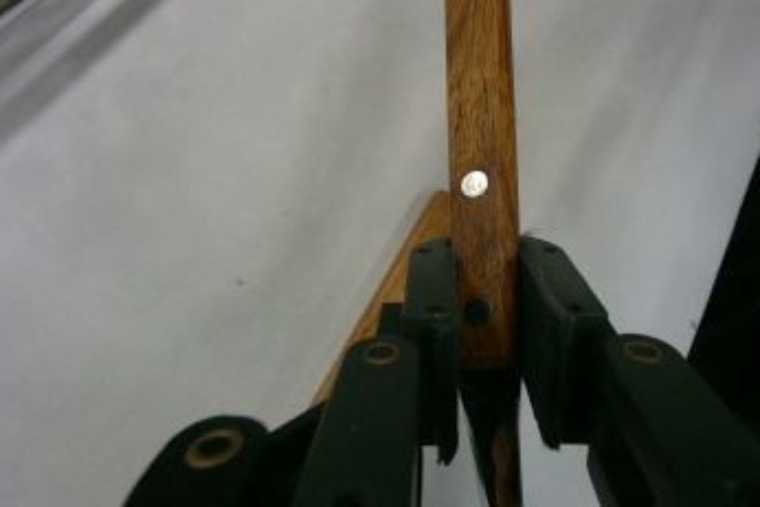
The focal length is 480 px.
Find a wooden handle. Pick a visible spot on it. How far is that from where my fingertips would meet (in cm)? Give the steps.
Where the fingertips would meet: at (487, 271), depth ≈ 11.2 cm
Wooden handle: at (479, 97), depth ≈ 9.2 cm
Forward = object depth - fingertip depth = 9.2 - 11.2 = -2.0 cm
Right of the fingertips ≈ -0.3 cm
Down from the fingertips ≈ -3.5 cm
Distance = √(forward² + right² + down²) = √((-2.0)² + (-0.3)² + (-3.5)²) = 4.0 cm
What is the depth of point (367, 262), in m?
0.146
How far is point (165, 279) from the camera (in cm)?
13.0
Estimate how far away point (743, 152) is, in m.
0.202
